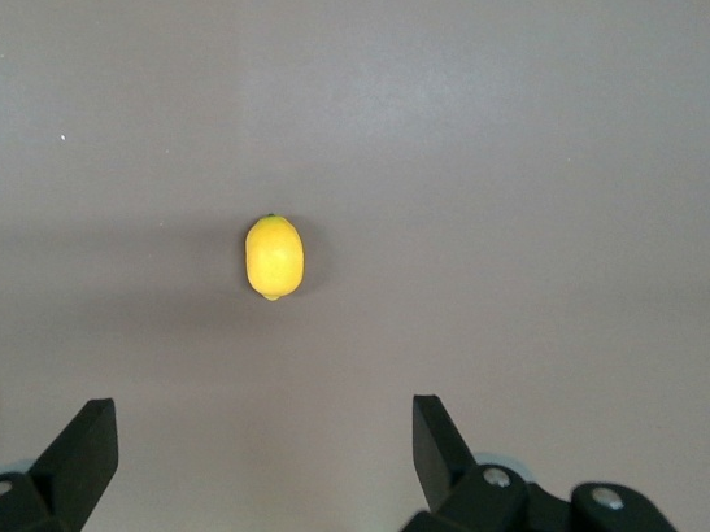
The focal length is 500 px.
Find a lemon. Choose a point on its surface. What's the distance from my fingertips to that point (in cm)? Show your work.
Where the fingertips would meet: pixel (264, 405), depth ~ 16.4 cm
Lemon: pixel (273, 240), depth ~ 51.3 cm
Forward = object depth - fingertip depth = 51.3 - 16.4 = 34.9 cm
Right of the fingertips ~ -1.4 cm
Down from the fingertips ~ -4.1 cm
Straight-line distance = sqrt(forward**2 + right**2 + down**2) = sqrt(34.9**2 + (-1.4)**2 + (-4.1)**2) = 35.2 cm
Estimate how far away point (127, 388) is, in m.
0.602
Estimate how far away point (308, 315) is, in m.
0.582
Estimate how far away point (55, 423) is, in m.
0.611
